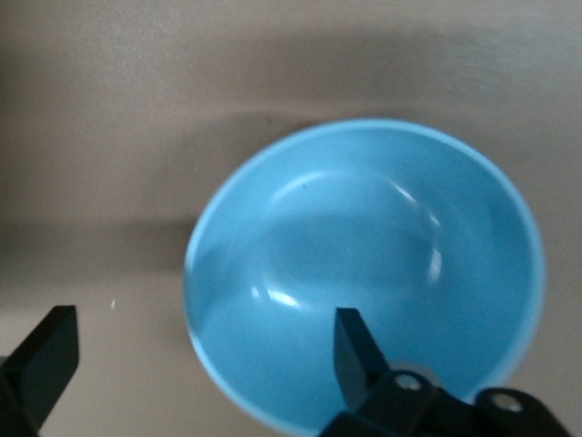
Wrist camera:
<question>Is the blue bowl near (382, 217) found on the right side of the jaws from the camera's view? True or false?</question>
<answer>True.</answer>
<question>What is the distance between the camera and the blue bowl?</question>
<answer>0.206 metres.</answer>
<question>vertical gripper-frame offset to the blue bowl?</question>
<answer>0.034 metres up.</answer>
